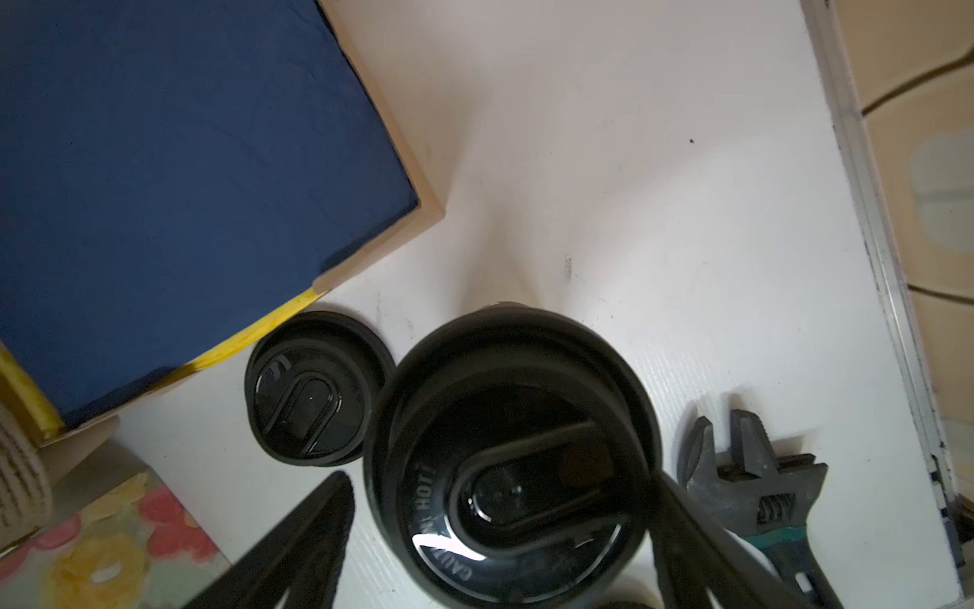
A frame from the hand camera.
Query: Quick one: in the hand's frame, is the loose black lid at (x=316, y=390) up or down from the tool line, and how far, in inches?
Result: 1.8 inches down.
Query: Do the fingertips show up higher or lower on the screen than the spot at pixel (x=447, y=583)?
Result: Higher.
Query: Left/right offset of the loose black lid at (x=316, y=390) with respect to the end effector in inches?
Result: 4.0 inches to the left.
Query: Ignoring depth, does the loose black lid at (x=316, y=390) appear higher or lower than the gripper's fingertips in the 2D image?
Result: Higher.
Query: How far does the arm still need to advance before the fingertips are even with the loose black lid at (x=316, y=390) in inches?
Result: 3.6 inches.
